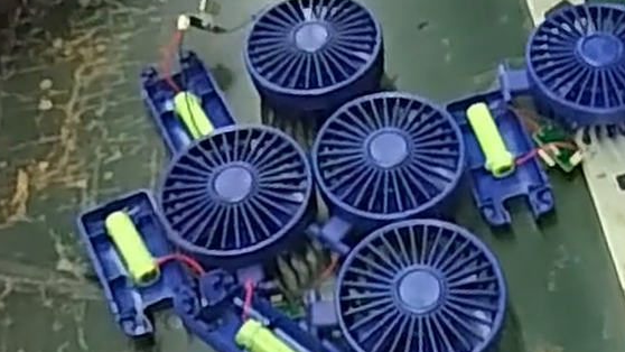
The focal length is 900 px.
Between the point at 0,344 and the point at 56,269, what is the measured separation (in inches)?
2.00

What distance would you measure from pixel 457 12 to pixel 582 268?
0.688ft

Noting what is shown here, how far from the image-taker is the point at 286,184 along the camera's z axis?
0.522 m

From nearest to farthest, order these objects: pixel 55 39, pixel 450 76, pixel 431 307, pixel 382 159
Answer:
pixel 431 307 < pixel 382 159 < pixel 450 76 < pixel 55 39

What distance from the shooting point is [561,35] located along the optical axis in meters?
0.542

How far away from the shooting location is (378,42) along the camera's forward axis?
56.1 centimetres

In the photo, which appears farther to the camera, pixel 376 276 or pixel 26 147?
pixel 26 147

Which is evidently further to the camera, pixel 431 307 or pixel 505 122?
pixel 505 122

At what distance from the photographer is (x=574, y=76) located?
53.3 centimetres

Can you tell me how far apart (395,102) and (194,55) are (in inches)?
6.08

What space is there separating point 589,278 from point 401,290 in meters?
0.114

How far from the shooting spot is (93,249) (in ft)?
1.803

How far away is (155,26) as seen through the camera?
657 mm

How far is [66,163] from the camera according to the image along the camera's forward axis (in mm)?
602

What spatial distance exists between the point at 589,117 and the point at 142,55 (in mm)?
313

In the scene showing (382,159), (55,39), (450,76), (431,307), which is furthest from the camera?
(55,39)

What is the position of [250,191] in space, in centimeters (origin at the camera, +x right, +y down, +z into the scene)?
(-3.5, 0.8, 51.7)

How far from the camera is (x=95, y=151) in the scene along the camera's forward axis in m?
0.603

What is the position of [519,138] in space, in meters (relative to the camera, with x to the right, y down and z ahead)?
(0.127, -0.023, 0.541)

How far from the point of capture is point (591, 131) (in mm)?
540

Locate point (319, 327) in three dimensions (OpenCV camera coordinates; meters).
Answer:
(0.004, 0.080, 0.483)

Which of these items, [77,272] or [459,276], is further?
[77,272]

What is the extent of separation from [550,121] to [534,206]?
52mm
